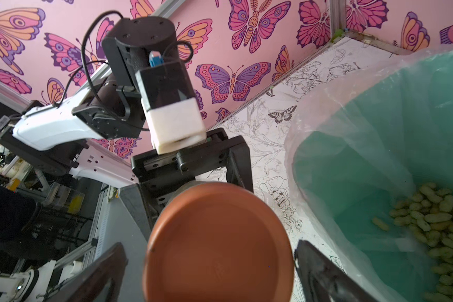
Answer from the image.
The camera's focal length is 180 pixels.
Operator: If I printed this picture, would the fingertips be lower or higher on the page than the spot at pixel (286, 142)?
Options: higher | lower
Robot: lower
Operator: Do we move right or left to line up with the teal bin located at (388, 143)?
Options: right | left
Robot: right
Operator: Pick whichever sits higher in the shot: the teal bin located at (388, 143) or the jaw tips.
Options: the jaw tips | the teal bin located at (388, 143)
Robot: the teal bin located at (388, 143)
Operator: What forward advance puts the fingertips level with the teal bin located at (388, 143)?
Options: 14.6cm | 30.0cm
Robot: 14.6cm
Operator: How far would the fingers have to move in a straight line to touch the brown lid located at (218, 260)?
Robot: 0.7cm
